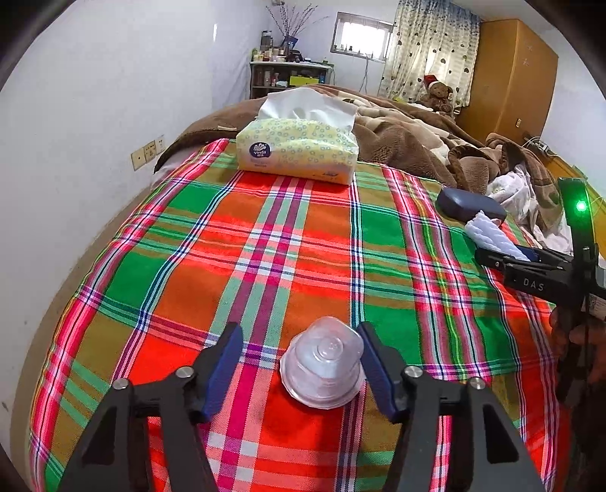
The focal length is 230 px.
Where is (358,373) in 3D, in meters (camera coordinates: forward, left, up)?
(0.110, -0.030, -0.057)

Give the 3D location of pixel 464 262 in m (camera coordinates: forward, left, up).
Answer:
(0.189, -0.163, 0.003)

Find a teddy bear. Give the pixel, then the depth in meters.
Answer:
(438,97), 1.547 meters

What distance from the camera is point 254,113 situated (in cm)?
38.9

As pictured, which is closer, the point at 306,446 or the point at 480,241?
the point at 306,446

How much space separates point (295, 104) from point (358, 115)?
1.396 ft

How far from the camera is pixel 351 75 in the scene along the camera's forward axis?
1712 mm

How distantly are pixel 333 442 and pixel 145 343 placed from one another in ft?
0.388

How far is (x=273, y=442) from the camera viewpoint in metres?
0.088

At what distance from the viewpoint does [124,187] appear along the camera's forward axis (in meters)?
0.780

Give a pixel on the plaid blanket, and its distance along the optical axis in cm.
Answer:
[265, 242], 17.5 cm

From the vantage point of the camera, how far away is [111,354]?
99 millimetres

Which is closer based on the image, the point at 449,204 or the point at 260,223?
the point at 260,223

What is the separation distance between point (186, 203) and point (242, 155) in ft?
0.265

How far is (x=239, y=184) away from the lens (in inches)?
9.02

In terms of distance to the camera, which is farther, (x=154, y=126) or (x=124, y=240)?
(x=154, y=126)

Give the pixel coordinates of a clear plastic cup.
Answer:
[323, 364]

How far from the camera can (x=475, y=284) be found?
0.172 meters

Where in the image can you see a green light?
[580,206]

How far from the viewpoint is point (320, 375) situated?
0.347ft

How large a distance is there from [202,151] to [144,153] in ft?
2.973

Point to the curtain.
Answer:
[432, 45]
